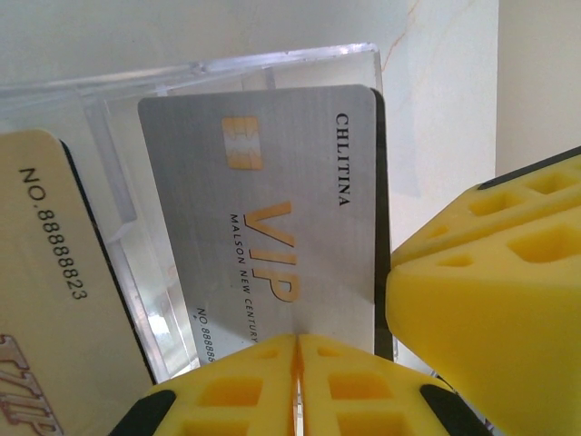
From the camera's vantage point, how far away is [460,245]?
0.070m

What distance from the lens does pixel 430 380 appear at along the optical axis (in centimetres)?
6.5

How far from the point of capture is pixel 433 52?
25.8 cm

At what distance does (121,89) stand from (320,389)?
0.096 m

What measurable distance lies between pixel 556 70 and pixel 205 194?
1.484 ft

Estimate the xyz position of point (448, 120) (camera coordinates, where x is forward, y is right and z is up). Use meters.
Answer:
(0.299, 0.133, 0.082)

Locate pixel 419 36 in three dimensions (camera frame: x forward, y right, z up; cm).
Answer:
(23.9, 8.7, 12.2)

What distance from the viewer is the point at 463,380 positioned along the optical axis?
6.3cm

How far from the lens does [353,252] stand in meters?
0.078

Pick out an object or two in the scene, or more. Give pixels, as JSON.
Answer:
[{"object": "tan card", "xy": [45, 300]}]

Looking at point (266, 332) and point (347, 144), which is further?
point (266, 332)

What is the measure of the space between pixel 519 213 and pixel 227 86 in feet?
0.336

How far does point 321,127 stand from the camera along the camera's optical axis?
0.069 meters

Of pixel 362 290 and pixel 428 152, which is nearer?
pixel 362 290

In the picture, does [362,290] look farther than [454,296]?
Yes

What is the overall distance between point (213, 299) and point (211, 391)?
3.1 cm

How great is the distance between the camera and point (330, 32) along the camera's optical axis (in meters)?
0.170

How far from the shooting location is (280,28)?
146mm
